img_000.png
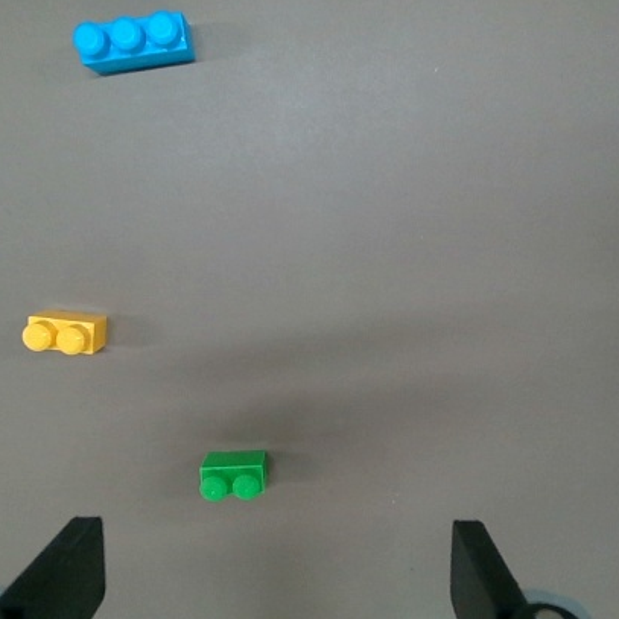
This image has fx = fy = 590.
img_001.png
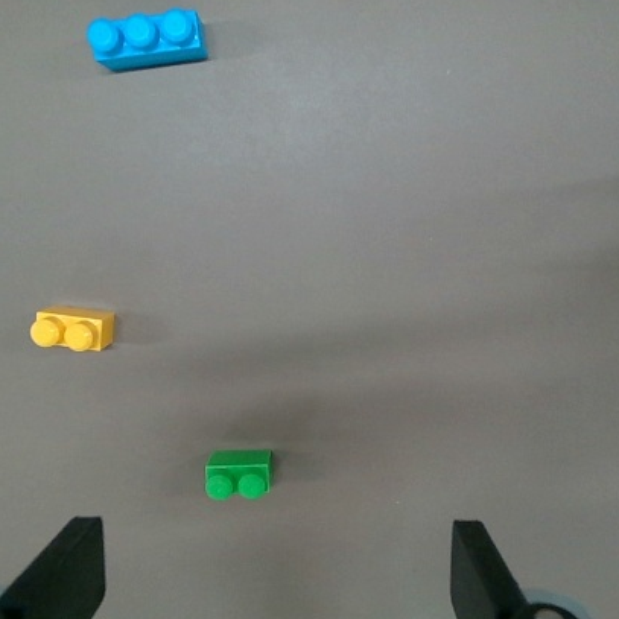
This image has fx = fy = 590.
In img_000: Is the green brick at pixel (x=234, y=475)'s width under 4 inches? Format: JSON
{"estimate": true}
